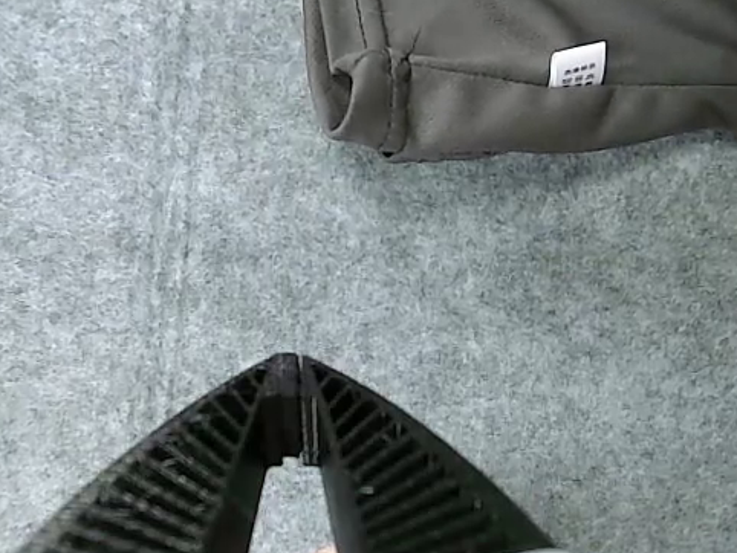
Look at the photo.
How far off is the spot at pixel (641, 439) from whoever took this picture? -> about 217mm
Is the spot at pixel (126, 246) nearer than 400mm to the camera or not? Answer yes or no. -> yes
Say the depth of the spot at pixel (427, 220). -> about 218mm
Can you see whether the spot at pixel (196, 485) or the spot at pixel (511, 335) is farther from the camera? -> the spot at pixel (511, 335)
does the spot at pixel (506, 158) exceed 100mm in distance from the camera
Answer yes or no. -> yes
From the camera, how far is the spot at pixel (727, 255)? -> about 213mm
